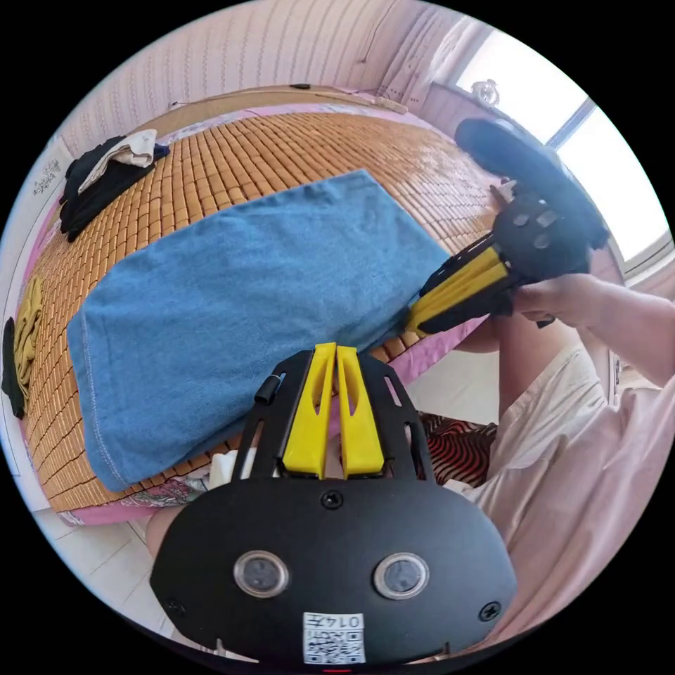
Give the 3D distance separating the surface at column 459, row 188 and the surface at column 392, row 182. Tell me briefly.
It's about 26.6 centimeters.
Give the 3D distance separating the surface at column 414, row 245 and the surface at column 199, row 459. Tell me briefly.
It's about 39.6 centimeters.
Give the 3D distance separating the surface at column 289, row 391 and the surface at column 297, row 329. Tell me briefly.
It's about 12.3 centimeters.
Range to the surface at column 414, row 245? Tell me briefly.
I'd say 27.3 centimeters.
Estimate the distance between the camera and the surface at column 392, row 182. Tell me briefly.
32.7 centimeters.
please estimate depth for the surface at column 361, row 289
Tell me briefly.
The surface at column 361, row 289 sits about 22.9 centimeters away.
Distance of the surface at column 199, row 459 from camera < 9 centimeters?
nope
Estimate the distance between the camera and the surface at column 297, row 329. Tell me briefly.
Looks like 20.1 centimeters.
